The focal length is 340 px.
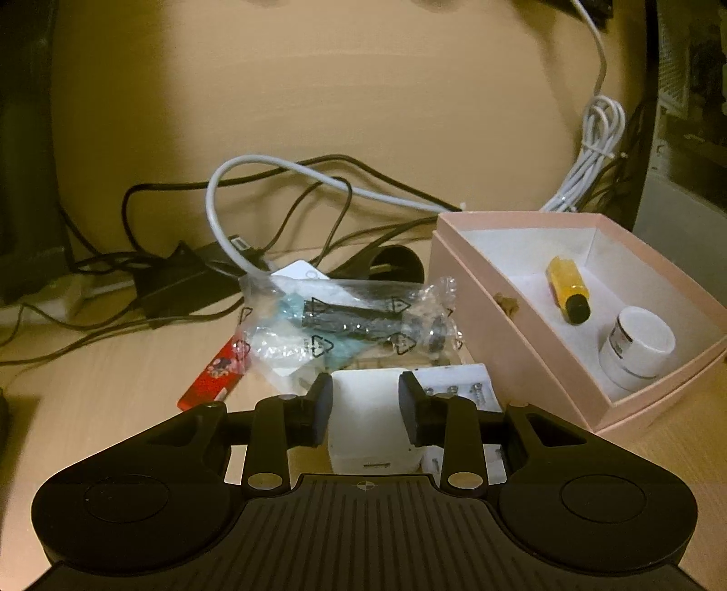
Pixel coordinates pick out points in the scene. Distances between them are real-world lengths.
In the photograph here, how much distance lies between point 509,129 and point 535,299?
18.6 centimetres

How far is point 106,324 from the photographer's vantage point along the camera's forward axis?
22.9cm

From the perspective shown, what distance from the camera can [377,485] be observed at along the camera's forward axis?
61 millimetres

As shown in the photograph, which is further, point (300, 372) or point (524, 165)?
point (524, 165)

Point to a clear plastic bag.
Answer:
(346, 323)

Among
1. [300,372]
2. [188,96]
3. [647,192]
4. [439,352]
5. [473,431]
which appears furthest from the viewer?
[647,192]

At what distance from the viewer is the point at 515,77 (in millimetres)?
277

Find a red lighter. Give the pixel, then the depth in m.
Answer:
[214, 375], 0.194 m

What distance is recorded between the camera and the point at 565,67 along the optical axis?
273 mm

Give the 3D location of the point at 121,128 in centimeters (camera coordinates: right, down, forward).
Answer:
(-22.7, -15.7, 22.6)

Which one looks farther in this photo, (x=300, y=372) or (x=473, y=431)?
(x=300, y=372)

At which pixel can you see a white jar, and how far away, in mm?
(636, 350), 170 mm

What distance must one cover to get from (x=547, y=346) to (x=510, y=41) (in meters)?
0.314

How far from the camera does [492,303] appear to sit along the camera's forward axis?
0.182 meters

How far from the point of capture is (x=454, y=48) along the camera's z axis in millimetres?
254

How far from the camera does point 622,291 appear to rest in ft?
0.879

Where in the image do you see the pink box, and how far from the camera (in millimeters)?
[477, 309], 203 millimeters

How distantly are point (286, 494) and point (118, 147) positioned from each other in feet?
1.096

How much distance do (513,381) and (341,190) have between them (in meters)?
0.214

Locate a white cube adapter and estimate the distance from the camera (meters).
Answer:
[370,423], 0.137 meters

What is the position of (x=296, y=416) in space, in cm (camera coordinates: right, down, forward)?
(-2.0, 3.5, 9.5)

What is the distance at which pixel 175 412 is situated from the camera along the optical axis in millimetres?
178

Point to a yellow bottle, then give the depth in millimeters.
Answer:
(568, 291), 248 millimeters
